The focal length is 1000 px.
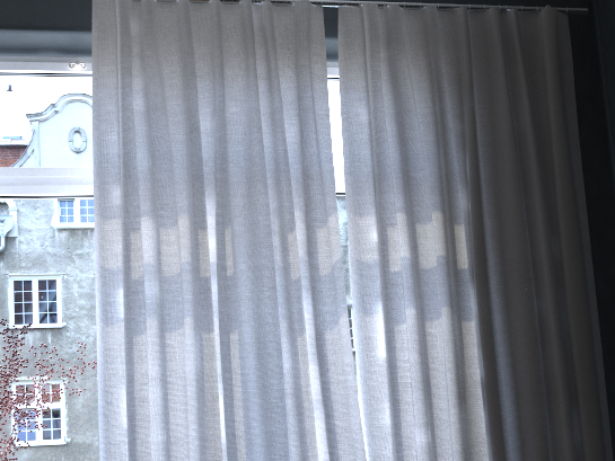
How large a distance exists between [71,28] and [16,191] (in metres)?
0.63

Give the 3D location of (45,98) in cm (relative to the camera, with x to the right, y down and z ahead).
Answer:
(-100, -50, 380)

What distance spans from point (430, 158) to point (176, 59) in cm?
99

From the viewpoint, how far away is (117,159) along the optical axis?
3.42 m

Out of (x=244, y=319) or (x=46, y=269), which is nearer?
(x=244, y=319)

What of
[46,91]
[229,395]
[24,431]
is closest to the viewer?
[229,395]

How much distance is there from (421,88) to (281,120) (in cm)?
57

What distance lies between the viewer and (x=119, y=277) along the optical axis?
3.34 m

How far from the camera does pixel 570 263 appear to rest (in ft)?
12.1

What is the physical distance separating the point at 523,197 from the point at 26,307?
186 centimetres

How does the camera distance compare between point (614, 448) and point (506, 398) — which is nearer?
point (506, 398)

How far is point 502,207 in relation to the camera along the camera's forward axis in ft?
12.2

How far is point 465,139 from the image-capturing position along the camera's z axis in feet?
12.3

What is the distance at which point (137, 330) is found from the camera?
3.27 meters

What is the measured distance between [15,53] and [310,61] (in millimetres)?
1146

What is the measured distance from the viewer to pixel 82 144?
3797mm

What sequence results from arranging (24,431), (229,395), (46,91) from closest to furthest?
(229,395), (24,431), (46,91)

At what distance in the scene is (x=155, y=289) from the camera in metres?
3.36

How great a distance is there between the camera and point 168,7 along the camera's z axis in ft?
11.7

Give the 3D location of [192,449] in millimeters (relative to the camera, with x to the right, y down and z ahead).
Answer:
(-382, 726, 3288)

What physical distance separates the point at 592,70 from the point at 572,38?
15cm

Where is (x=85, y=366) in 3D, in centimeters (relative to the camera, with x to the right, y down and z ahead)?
(-75, 46, 335)

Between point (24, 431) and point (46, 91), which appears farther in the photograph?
point (46, 91)
